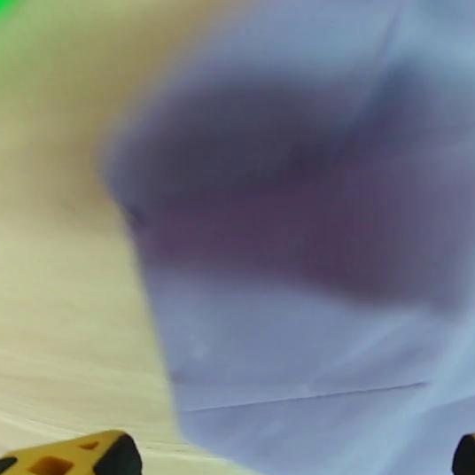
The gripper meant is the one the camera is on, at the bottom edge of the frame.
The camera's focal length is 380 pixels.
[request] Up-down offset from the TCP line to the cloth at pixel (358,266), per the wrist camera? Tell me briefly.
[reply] Just 1.3 centimeters up.
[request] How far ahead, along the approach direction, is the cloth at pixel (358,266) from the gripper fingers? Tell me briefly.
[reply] About 8.9 centimeters.
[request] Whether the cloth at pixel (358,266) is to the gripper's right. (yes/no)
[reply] Yes
